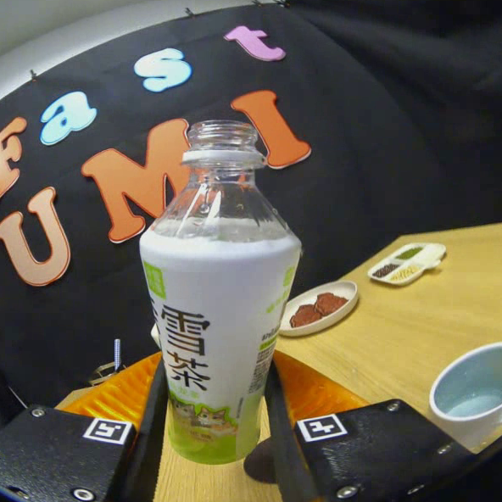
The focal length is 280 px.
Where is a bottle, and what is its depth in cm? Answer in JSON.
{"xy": [216, 319], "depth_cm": 8.6}
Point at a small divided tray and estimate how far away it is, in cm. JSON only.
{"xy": [406, 263], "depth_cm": 49.9}
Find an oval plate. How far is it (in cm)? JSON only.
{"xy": [319, 309], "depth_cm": 52.0}
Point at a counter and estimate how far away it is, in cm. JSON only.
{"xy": [428, 326], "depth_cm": 28.0}
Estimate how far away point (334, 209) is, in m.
0.750
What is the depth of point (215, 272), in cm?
8.0
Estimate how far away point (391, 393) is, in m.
0.209
